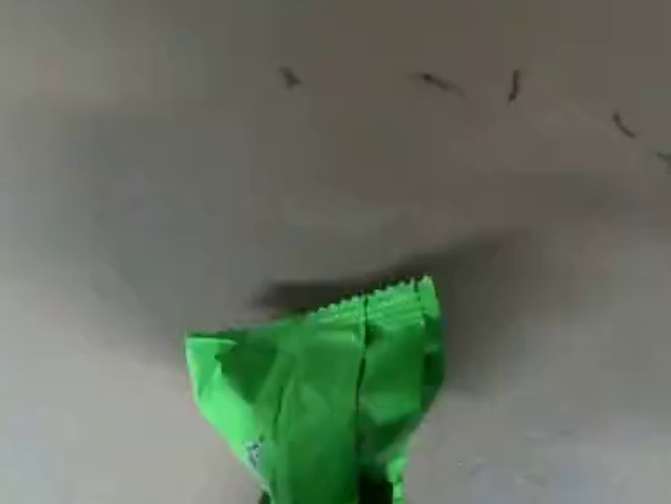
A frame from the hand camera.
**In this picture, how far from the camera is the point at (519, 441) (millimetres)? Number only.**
161

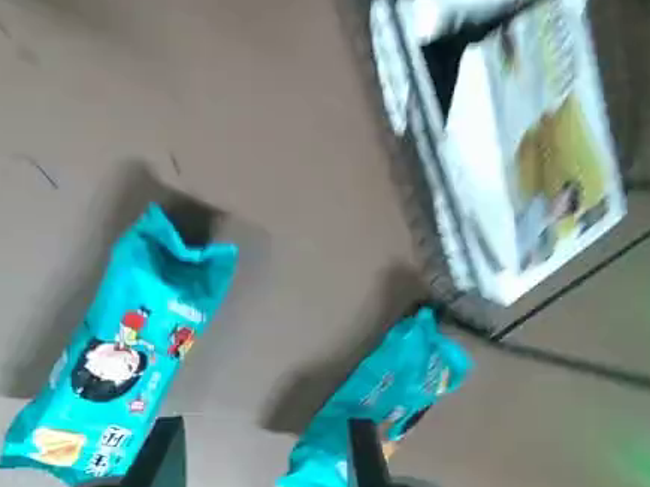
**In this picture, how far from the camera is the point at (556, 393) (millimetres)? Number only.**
414

